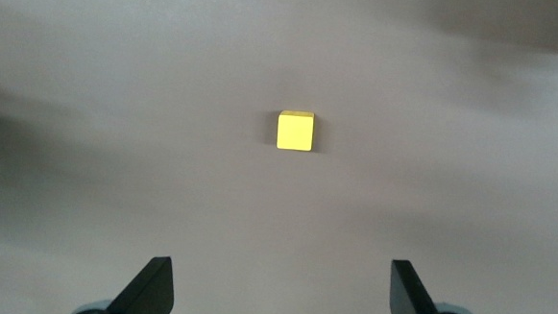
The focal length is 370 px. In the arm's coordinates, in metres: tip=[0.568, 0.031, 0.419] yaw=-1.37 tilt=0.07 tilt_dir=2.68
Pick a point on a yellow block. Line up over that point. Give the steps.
Yellow block: pixel (295, 125)
Spot straight below the gripper: (310, 132)
Gap right in the image ≈ -0.020 m
Gap up in the image ≈ 0.010 m
Image right, in the arm's axes = (cos(yaw), sin(yaw)) = (cos(-1.37), sin(-1.37)) = (0.199, -0.980)
Image up, in the arm's axes = (-sin(yaw), cos(yaw)) = (0.980, 0.199)
Move = gap right × image right + gap up × image up = -0.020 × (0.199, -0.980) + 0.010 × (0.980, 0.199) = (0.006, 0.022) m
Goal = tip + move = (0.568, 0.031) + (0.006, 0.022) = (0.574, 0.053) m
Length of the move = √(0.006² + 0.022²) = 0.023 m
Already lined up (within 0.02 m)? 0.023 ≥ 0.02, so no
